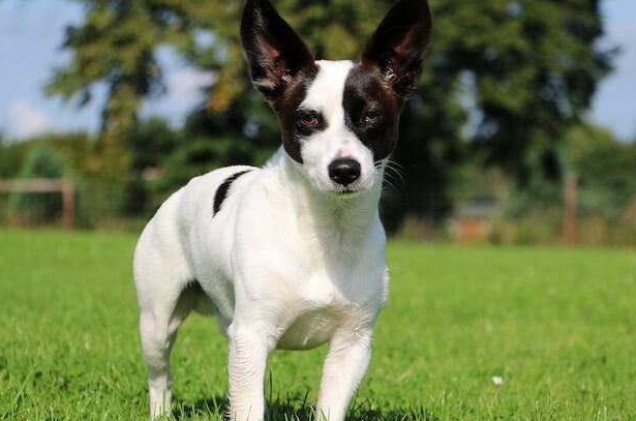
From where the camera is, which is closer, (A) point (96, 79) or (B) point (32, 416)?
(B) point (32, 416)

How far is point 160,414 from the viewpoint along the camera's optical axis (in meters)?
4.72

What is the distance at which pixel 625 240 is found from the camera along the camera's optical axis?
1202 inches

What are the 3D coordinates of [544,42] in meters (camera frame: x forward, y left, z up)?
(37.81, -9.35, 6.91)

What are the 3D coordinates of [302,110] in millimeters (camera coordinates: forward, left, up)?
(3957, 67, 433)

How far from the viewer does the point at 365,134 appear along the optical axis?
395cm

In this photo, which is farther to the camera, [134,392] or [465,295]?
[465,295]

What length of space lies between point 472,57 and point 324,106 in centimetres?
3429

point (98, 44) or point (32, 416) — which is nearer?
point (32, 416)

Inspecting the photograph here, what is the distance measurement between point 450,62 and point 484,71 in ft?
5.01

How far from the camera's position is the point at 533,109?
38.8 metres

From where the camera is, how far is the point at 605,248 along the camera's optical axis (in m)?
29.0

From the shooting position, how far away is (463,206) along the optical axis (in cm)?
3537

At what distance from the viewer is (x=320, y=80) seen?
159 inches

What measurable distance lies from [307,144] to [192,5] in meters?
29.7

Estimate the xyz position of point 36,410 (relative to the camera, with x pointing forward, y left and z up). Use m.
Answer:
(4.35, 1.34, -0.95)

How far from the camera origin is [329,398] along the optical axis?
414cm

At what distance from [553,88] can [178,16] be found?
16685 millimetres

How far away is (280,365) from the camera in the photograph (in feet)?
21.5

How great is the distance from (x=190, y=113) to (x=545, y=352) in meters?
30.6

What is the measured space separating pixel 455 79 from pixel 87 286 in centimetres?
2764

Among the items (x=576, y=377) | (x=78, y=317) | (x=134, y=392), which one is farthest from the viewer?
(x=78, y=317)

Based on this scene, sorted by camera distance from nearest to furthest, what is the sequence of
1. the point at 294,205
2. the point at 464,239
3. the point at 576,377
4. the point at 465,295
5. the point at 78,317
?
the point at 294,205
the point at 576,377
the point at 78,317
the point at 465,295
the point at 464,239
